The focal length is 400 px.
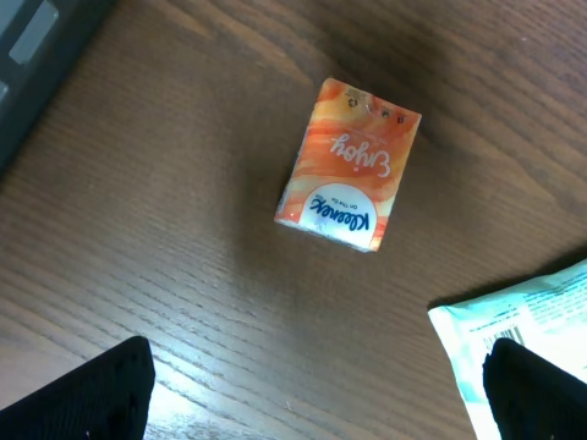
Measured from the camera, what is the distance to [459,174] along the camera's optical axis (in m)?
0.225

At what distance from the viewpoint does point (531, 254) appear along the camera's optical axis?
0.741ft

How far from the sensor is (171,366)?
0.207 meters

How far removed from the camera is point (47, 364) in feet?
0.663

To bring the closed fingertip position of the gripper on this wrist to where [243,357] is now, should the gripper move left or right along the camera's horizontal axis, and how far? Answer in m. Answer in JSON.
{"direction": "left", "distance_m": 0.030}

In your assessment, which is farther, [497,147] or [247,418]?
[497,147]

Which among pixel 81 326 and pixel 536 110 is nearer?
pixel 81 326

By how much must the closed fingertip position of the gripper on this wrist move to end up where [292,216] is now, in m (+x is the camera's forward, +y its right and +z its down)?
(0.096, -0.004, -0.035)

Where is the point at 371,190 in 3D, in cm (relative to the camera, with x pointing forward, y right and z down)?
(19.1, 3.8, -1.4)

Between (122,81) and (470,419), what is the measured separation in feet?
0.870

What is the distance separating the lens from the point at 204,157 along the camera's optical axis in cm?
21.4

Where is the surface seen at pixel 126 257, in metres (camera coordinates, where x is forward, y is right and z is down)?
(0.208, -0.085, 0.019)

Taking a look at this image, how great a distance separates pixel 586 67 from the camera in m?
0.237

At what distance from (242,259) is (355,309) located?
0.067m

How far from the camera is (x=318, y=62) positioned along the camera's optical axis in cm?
22.3

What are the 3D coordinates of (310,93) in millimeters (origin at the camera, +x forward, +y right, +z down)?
(221, 9, -71)

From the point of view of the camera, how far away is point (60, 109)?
0.688 feet

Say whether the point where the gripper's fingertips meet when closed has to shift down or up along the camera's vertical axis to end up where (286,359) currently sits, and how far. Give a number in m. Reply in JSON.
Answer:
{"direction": "down", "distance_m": 0.041}

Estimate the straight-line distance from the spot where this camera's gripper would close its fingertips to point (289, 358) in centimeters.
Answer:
12.3

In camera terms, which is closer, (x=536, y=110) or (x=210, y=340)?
(x=210, y=340)

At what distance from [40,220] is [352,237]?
6.16 inches

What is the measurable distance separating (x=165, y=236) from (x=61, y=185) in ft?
0.190

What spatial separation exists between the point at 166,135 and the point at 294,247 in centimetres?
9.0

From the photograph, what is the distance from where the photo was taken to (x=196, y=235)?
0.694 ft

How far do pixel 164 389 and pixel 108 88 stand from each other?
159mm
